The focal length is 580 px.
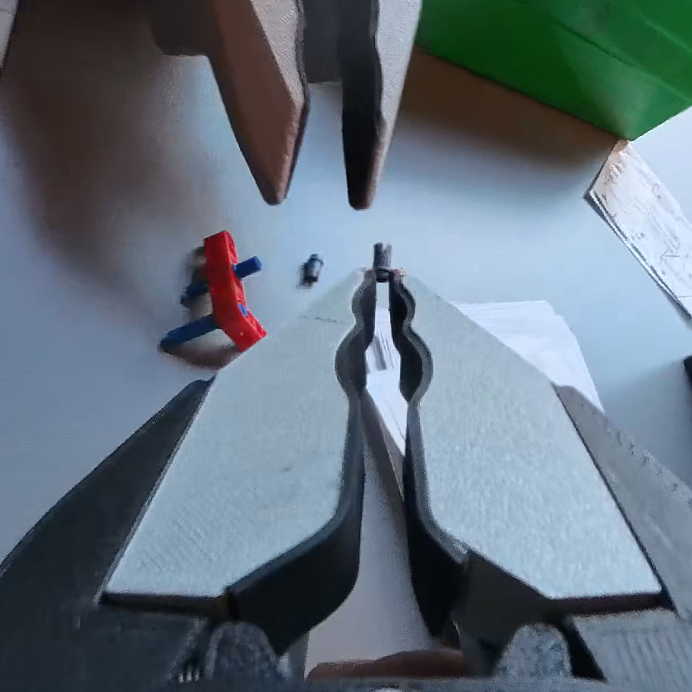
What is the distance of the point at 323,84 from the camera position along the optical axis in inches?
10.44

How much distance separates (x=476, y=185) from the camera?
0.975 feet

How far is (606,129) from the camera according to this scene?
404 mm

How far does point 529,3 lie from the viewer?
0.941 feet

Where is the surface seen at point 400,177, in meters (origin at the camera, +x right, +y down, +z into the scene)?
(0.027, -0.081, 0.267)

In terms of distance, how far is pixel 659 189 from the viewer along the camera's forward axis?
42.0 cm

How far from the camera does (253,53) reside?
135 mm

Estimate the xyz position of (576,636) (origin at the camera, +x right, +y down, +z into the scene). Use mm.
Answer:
(25, 30, 60)

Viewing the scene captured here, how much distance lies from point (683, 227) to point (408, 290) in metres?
0.39

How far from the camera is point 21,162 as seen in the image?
0.580 ft

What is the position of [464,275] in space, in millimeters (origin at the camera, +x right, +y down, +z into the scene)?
(57, -35, 264)

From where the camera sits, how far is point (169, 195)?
0.653 ft

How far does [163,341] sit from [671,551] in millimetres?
146

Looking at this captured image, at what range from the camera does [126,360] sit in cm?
17.0
